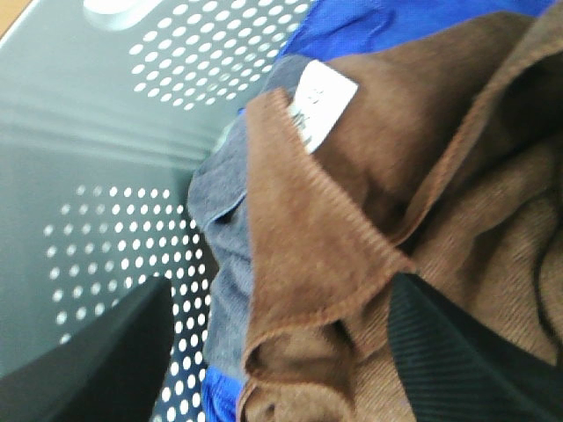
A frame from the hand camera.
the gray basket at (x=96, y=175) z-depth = 241 mm
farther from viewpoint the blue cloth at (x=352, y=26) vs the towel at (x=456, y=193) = The blue cloth
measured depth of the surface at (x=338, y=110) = 162 mm
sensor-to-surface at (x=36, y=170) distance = 210 mm
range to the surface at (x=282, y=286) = 161 mm
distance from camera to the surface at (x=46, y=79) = 201 mm
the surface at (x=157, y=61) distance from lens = 232 mm
